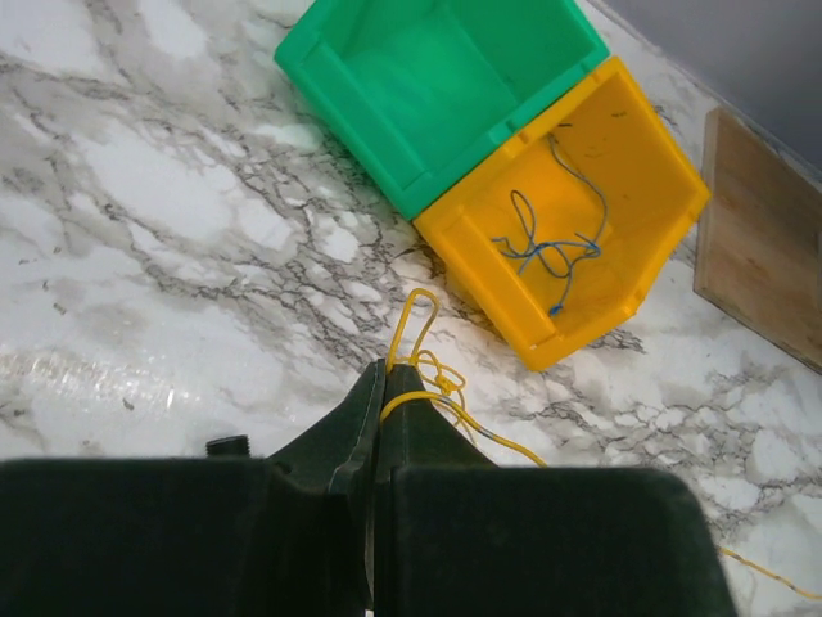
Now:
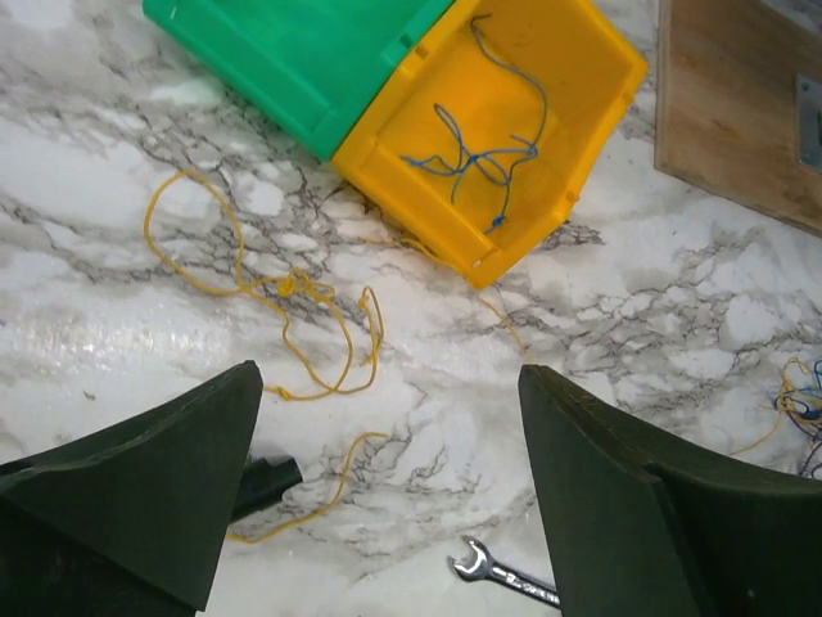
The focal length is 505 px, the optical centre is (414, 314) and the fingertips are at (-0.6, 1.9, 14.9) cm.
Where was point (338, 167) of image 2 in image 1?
[420, 227]
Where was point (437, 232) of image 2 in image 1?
[503, 306]
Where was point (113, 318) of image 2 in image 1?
[172, 329]
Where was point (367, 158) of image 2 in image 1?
[452, 223]
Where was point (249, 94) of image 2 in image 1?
[352, 145]
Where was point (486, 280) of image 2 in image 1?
[541, 364]
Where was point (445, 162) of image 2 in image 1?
[510, 246]
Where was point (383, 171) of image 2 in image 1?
[464, 238]
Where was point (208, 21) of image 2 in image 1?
[332, 74]
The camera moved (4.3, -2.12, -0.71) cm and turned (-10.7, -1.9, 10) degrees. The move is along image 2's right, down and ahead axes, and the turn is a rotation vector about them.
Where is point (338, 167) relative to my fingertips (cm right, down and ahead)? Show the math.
In image 1: (420, 227)
Lens distortion: small
Corrected for the turn = (420, 227) rotated by (10.7, 1.9, -10) degrees = (413, 125)
Disparity in x = 413 - 338 = 75 px
Pixels from centre = 413 - 414 = -1 px
Depth = (focal length * move right - pixels from centre * move ahead) / disparity = (505 * 4.3 - (-1) * (-0.71)) / 75 = (2171.5 - 0.71) / 75 = 2170.79 / 75 = 28.9 cm
Right of the camera = (x - centre x) * depth / focal length = (338 - 414) * 28.9 / 505 = -4.3 cm
Down from the camera = (y - centre y) * depth / focal length = (167 - 314) * 28.9 / 505 = -8.4 cm
From the fingertips = (right, down, depth) - fingertips = (-4.3, -8.4, 28.9) - (-0.6, 1.9, 14.9) = (-3.7, -10.3, 14.0) cm
Would closing now pinch that exact spot? no
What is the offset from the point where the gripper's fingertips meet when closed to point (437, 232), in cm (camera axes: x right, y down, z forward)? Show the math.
In image 1: (503, 306)
Lens distortion: small
Corrected for the turn = (503, 306) rotated by (10.7, 1.9, -10) degrees = (511, 193)
Disparity in x = 511 - 437 = 74 px
Pixels from centre = 511 - 414 = 97 px
Depth = (focal length * move right - pixels from centre * move ahead) / disparity = (505 * 4.3 - 97 * (-0.71)) / 74 = (2171.5 - (-68.87)) / 74 = 2240.37 / 74 = 30.3 cm
Right of the camera = (x - centre x) * depth / focal length = (437 - 414) * 30.3 / 505 = 1.4 cm
Down from the camera = (y - centre y) * depth / focal length = (232 - 314) * 30.3 / 505 = -4.9 cm
From the fingertips = (right, down, depth) - fingertips = (1.4, -4.9, 30.3) - (-0.6, 1.9, 14.9) = (2.0, -6.8, 15.4) cm
Would closing now pinch that exact spot? no
